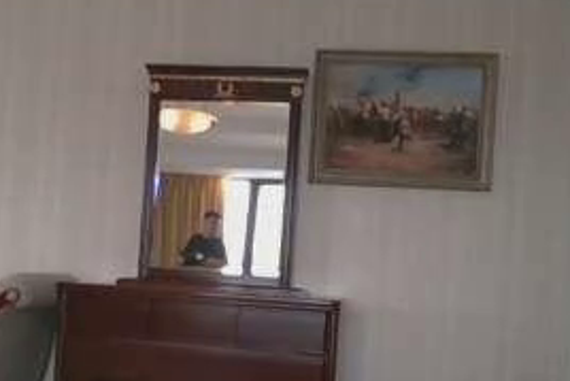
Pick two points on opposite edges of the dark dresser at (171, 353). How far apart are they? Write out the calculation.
Actual span ≈ 111.7 cm
Edges: (57, 342), (334, 370)
Apparent span = √((334 - 57)² + (370 - 342)²) = 278 px
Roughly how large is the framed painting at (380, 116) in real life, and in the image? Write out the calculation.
Actual span ≈ 76.6 cm
Edges: (314, 114), (492, 122)
Apparent span = √((492 - 314)² + (122 - 114)²) = 178 px
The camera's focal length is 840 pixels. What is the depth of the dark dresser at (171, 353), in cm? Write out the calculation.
Depth = focal length · actual span / apparent span = 840 · 111.7 / 278 = 337.5 cm
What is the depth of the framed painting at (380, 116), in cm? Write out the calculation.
Depth = focal length · actual span / apparent span = 840 · 76.6 / 178 = 361.5 cm
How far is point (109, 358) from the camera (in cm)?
337.3
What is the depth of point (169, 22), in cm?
382.3
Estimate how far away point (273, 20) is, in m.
3.75
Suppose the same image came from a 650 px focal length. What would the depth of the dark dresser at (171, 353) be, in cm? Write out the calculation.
Depth = focal length · actual span / apparent span = 650 · 111.7 / 278 = 261.2 cm
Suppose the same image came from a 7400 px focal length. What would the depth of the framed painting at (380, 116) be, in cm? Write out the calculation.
Depth = focal length · actual span / apparent span = 7400 · 76.6 / 178 = 3184.5 cm
